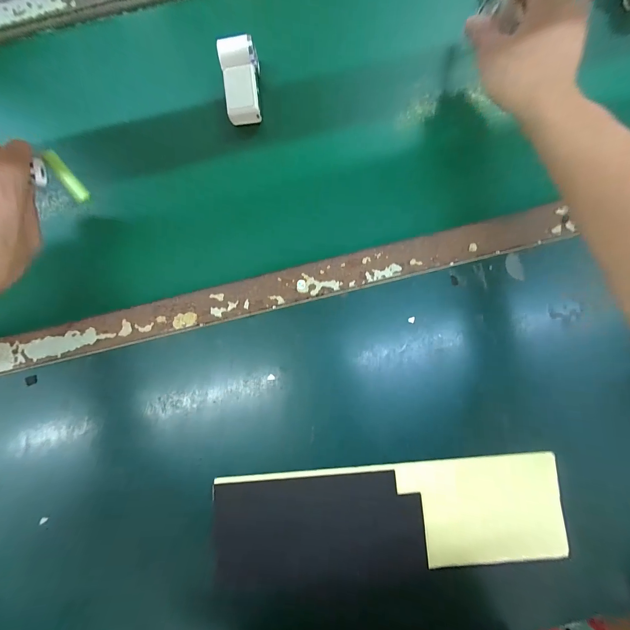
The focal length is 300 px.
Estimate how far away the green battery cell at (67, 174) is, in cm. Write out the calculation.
Opposite edges: (43, 151), (87, 201)
True span: about 7.0 cm
Span in pixels = sqrt((87 - 43)^2 + (201 - 151)^2) = 67 px
Distance from the camera = focal length * true span / span in pixels = 300 * 7.0 / 67 = 31.3 cm
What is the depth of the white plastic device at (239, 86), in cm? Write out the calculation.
Opposite edges: (234, 35), (249, 125)
True span: about 10.9 cm
Span in pixels = sqrt((249 - 234)^2 + (125 - 35)^2) = 91 px
Distance from the camera = focal length * true span / span in pixels = 300 * 10.9 / 91 = 35.9 cm
